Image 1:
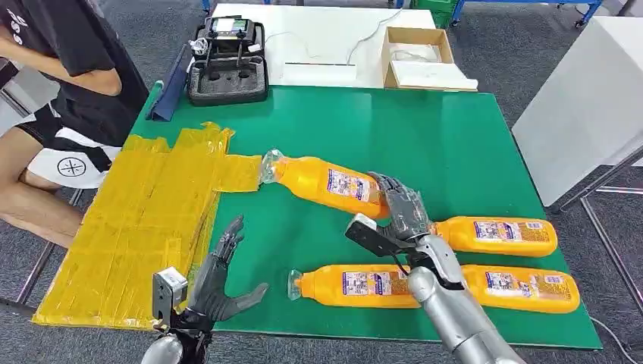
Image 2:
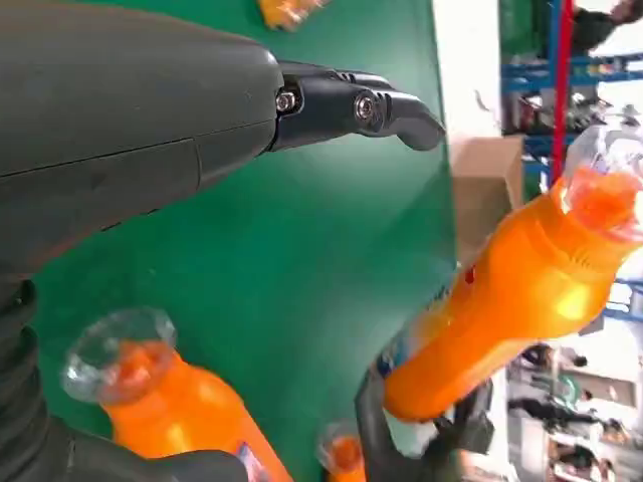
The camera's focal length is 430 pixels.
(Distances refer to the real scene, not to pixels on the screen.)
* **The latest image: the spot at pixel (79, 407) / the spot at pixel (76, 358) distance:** 37 mm.
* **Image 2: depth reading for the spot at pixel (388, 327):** 662 mm.
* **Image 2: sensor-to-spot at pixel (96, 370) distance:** 241 mm.
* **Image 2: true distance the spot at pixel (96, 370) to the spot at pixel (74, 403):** 34 mm.
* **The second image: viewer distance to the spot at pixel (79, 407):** 258 mm.
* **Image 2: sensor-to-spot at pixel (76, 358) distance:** 244 mm.
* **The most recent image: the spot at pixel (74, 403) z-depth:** 256 mm.
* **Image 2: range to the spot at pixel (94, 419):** 269 mm.
